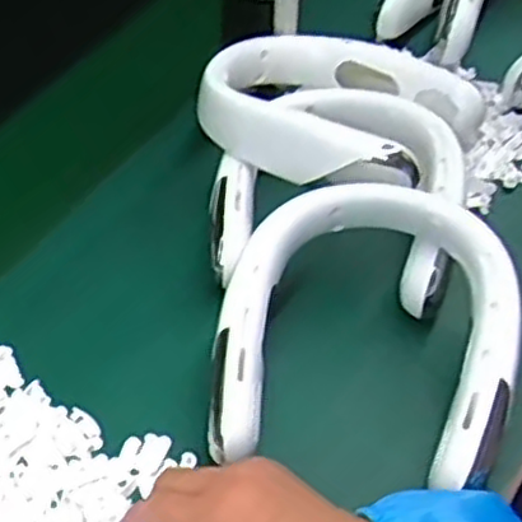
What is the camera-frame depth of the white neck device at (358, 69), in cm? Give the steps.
Edge pixels: (196, 110), (484, 110)
Physical size across the line of sight ~ 22.9 cm
Size in the image = 484 - 196 = 288 px
Focal length ~ 840 px
Distance from the camera = focal length * physical size / size in the image = 840 * 22.9 / 288 = 66.8 cm
